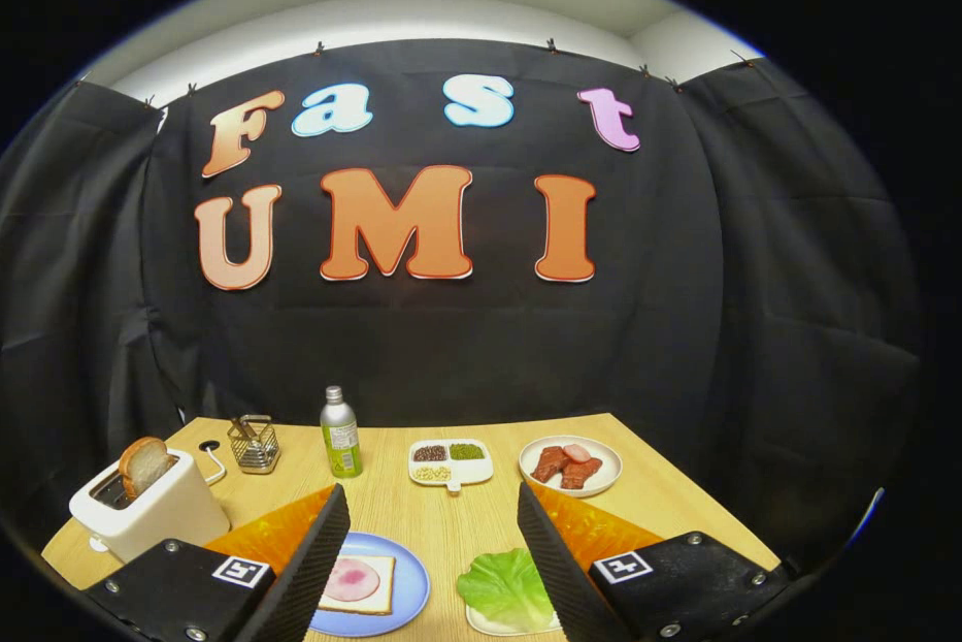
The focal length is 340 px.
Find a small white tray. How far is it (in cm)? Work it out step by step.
Location: (472, 470)
Endpoints: (407, 466), (492, 466)
Span in the image = 492 − 407 = 85 px
Real span ≈ 16.1 cm
Distance from the camera = focal length × real span / span in the image = 340 × 16.1 / 85 = 64.4 cm
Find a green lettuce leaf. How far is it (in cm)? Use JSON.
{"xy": [500, 586], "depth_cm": 31.0}
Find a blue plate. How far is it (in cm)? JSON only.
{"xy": [408, 597], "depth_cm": 29.6}
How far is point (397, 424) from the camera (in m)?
0.874
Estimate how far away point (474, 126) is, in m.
0.666
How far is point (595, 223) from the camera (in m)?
0.732
